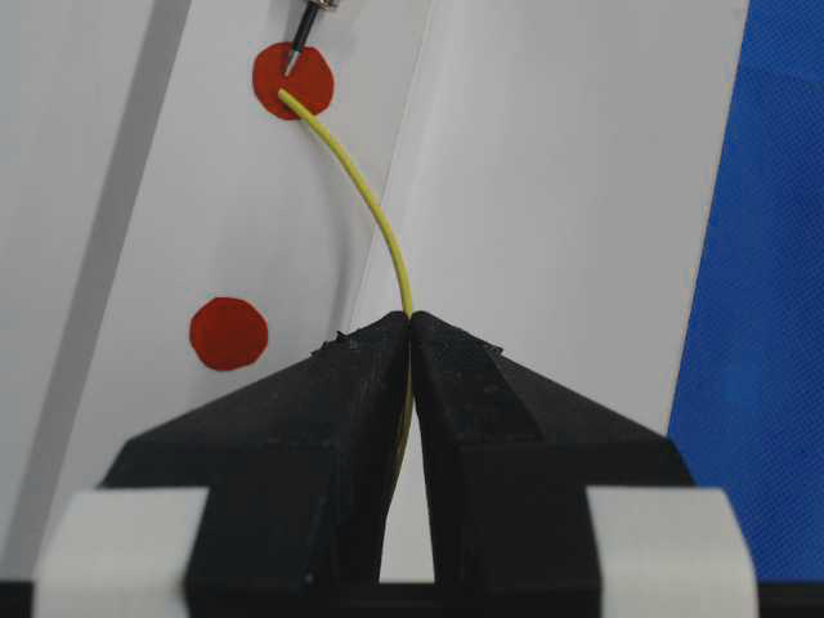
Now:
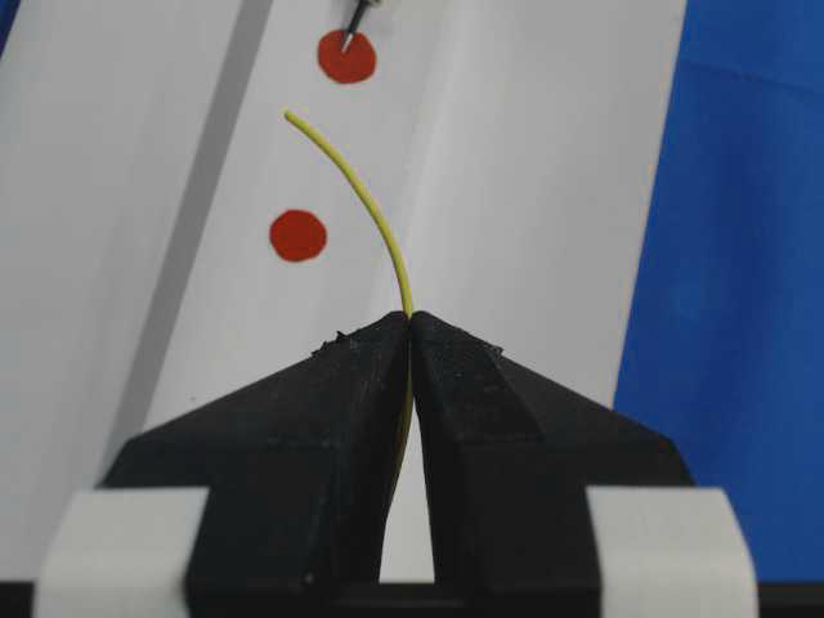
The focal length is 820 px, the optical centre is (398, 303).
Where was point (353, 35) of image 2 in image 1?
[300, 51]
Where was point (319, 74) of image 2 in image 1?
[257, 106]
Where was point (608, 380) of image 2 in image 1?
hidden
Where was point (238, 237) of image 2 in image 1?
[148, 336]
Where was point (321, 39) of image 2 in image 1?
[257, 57]
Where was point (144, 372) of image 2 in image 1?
[35, 507]
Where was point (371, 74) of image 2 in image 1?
[326, 104]
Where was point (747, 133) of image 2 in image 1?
out of view
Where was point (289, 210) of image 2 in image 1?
[217, 297]
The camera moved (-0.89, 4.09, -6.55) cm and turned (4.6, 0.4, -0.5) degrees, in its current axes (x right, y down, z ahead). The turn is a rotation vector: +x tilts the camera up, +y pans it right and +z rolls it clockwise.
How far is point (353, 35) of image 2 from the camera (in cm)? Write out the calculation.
Same point in image 1: (300, 51)
Lens distortion: small
Without the rotation = (300, 51) rotated by (-4.6, -0.4, 0.5) degrees = (298, 120)
Shift in y = 120 − 35 = 85 px
Pixels from centre = 120 − 303 = -183 px
Depth = (focal length × move down − pixels from centre × move ahead) / shift = (820 × 4.09 − (-183) × (-6.55)) / 85 = (3353.8 − 1198.65) / 85 = 2155.15 / 85 = 25.4 cm
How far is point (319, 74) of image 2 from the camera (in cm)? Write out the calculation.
Same point in image 1: (257, 106)
Lens distortion: small
Without the rotation = (257, 106) rotated by (-4.6, -0.4, 0.5) degrees = (255, 173)
Shift in y = 173 − 74 = 99 px
Pixels from centre = 173 − 303 = -130 px
Depth = (focal length × move down − pixels from centre × move ahead) / shift = (820 × 4.09 − (-130) × (-6.55)) / 99 = (3353.8 − 851.5) / 99 = 2502.3 / 99 = 25.3 cm
